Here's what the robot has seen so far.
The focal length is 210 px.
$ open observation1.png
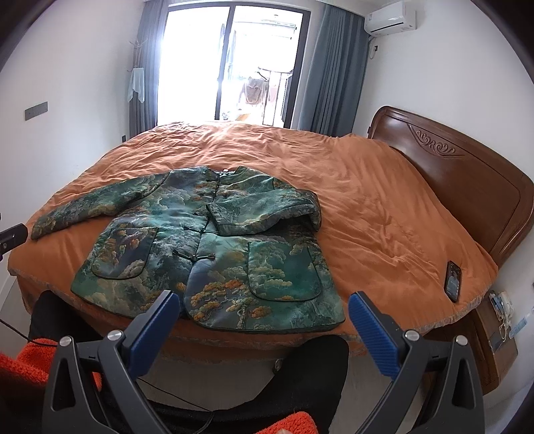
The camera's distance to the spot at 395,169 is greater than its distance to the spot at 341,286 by 62.3cm.
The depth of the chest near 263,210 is 51.3cm.
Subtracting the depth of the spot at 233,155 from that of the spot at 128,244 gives -56.2cm.
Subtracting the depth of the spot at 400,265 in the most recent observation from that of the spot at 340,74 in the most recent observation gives 139.9cm.
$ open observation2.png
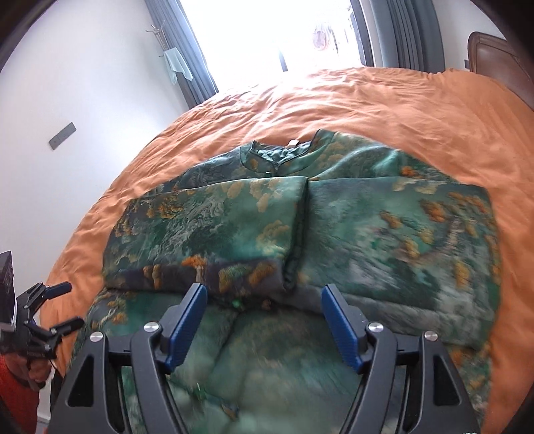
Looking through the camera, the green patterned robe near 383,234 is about 16.3cm away.
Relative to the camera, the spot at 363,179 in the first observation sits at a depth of 96.0cm.
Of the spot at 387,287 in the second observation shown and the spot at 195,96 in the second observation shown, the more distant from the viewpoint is the spot at 195,96 in the second observation shown.
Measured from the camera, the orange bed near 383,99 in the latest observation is 47.1cm away.
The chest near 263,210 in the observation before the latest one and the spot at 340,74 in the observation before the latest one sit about 254.1cm from each other.
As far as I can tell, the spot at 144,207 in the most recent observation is 32.7cm from the camera.
